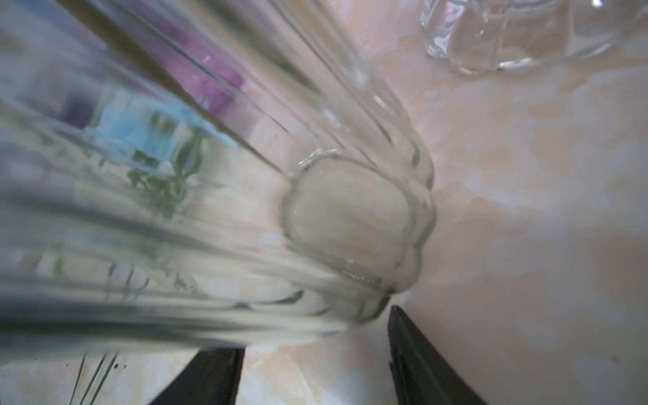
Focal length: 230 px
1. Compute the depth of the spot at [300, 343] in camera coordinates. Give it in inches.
4.7
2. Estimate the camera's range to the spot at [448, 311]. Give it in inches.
3.6
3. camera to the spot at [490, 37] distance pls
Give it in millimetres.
108
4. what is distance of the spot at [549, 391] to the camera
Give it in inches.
2.9
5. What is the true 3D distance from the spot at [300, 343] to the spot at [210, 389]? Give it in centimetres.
6.0
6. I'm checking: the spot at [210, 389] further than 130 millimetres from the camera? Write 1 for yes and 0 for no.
0
